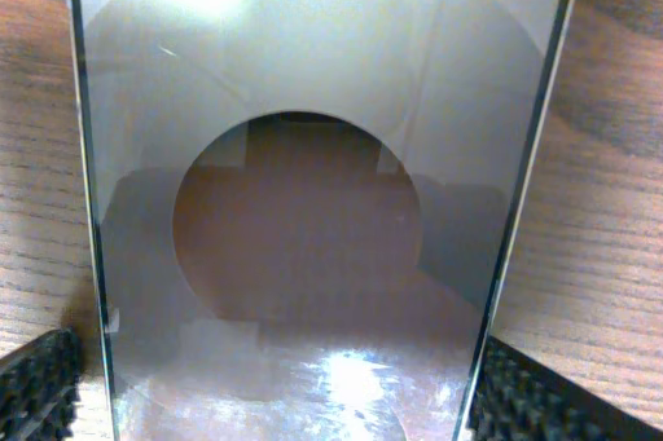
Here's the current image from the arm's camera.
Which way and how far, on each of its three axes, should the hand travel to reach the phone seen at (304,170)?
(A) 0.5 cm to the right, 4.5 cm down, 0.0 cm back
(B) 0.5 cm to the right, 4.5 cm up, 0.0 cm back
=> (B)
